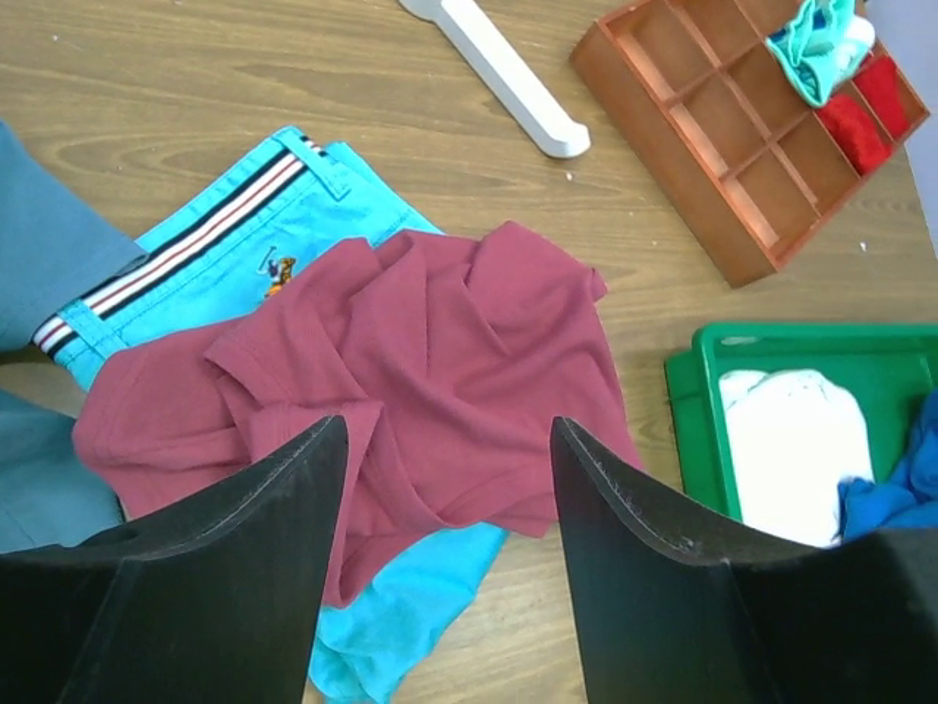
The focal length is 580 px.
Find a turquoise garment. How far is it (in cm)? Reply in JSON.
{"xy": [370, 641], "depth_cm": 31.3}
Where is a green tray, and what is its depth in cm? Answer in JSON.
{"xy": [884, 363], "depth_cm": 57.8}
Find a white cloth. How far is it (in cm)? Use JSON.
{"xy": [796, 429], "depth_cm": 49.3}
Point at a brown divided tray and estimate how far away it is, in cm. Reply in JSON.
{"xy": [685, 77], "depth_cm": 53.8}
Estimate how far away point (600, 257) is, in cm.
48.1
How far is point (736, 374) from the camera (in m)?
0.50
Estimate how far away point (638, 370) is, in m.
0.47
